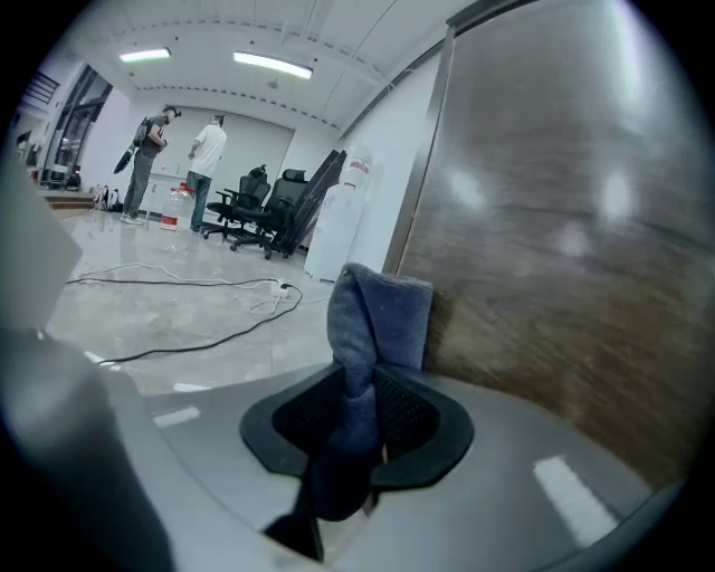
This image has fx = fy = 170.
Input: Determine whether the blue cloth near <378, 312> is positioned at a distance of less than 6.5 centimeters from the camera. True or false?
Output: False.
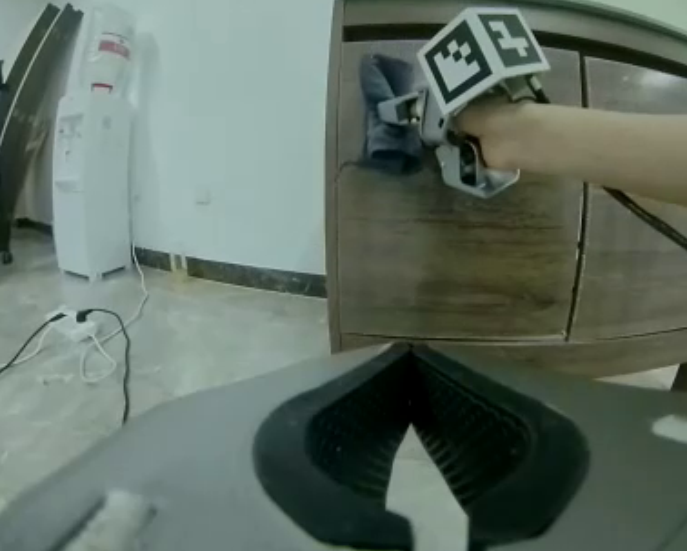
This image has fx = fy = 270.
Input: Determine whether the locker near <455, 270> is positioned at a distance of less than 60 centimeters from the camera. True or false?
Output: True.
